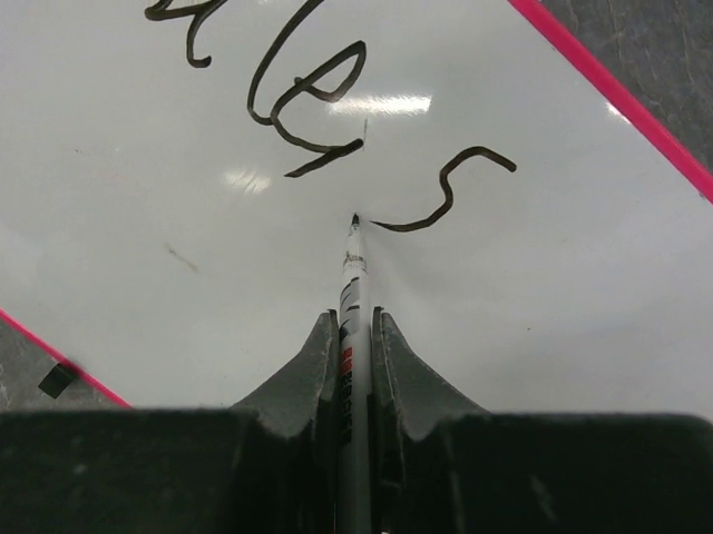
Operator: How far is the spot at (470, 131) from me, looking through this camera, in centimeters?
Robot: 17.2
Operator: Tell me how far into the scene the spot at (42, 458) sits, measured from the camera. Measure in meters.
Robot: 0.032
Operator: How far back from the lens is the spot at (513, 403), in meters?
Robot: 0.219
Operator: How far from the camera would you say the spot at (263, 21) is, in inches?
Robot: 6.8
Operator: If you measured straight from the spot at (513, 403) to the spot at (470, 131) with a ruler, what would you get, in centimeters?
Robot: 12.4
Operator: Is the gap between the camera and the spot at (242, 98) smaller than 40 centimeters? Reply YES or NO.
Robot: YES.
